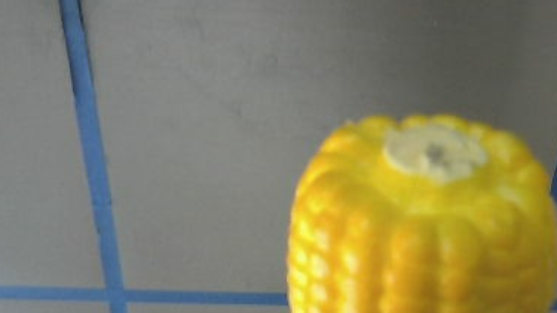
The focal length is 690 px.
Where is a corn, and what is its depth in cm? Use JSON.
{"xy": [424, 261], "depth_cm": 10.6}
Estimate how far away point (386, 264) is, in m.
0.107
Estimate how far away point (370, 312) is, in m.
0.112
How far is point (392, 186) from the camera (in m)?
0.113
